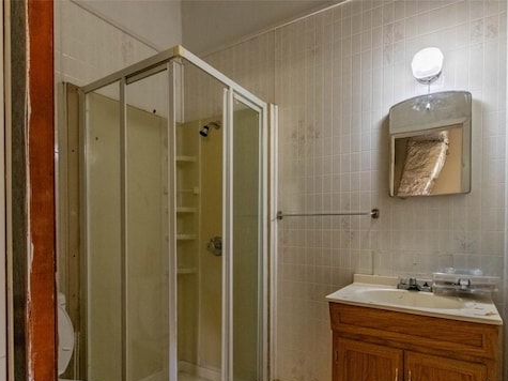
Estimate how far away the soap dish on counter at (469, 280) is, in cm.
150.4
